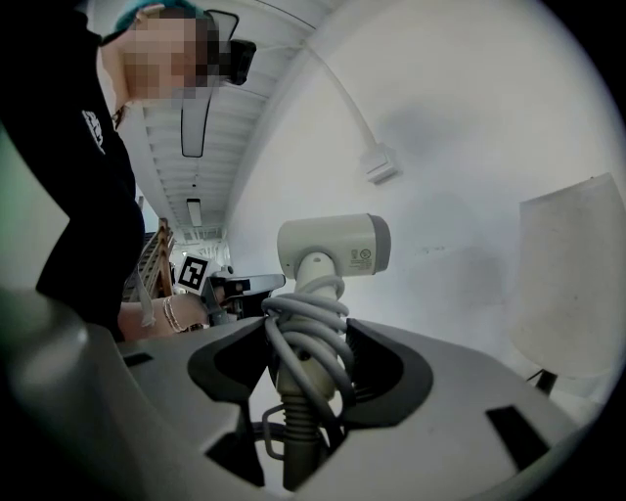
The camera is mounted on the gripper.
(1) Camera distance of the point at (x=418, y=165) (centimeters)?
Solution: About 29.5 centimeters
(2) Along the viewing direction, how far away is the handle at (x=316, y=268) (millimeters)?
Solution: About 115 millimeters
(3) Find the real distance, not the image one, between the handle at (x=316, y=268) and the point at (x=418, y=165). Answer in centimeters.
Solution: About 39.5 centimeters
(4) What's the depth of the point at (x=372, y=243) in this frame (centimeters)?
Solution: About 12.3 centimeters
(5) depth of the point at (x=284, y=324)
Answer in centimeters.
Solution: About 8.2 centimeters
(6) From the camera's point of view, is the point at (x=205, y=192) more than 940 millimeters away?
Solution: Yes
